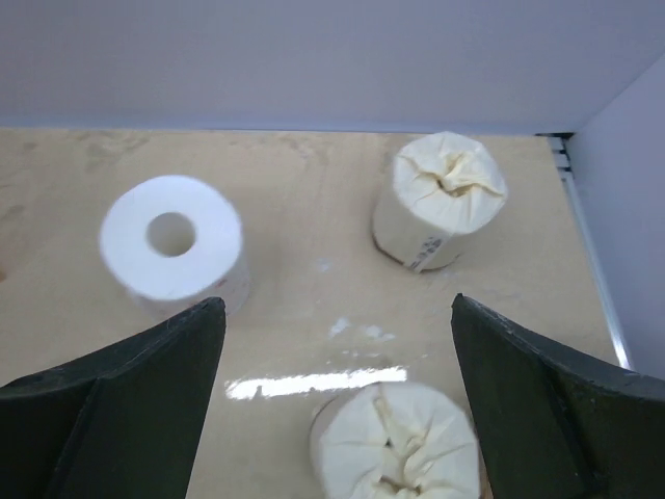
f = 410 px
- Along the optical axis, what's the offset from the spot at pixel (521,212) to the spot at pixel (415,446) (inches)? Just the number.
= -9.1
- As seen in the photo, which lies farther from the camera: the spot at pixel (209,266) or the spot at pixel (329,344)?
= spot at pixel (329,344)
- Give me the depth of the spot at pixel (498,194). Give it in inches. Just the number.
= 15.1
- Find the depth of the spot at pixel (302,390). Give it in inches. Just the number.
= 16.0
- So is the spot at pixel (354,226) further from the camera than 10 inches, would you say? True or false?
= true
